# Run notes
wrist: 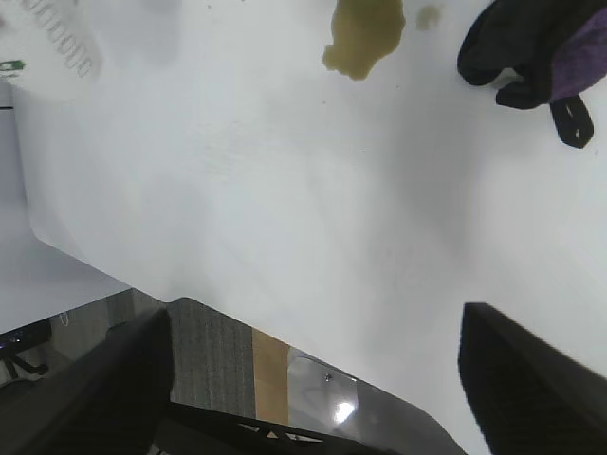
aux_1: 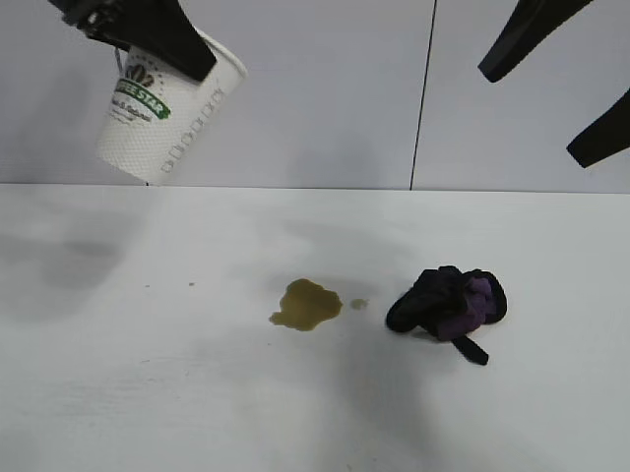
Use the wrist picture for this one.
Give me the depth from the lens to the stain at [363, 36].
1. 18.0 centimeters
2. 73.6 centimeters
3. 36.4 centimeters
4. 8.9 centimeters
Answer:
3.
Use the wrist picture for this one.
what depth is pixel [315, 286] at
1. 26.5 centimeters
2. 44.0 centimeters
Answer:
2.
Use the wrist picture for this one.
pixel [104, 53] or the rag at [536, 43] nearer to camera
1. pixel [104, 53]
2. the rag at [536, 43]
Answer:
2.
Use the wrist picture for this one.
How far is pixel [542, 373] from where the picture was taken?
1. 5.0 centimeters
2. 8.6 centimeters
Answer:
2.
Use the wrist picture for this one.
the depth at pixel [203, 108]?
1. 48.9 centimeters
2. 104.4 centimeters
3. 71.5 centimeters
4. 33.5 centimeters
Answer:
1.
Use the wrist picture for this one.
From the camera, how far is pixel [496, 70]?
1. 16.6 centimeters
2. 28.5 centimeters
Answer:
2.
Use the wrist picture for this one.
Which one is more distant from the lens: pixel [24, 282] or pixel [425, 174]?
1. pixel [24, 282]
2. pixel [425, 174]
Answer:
1.
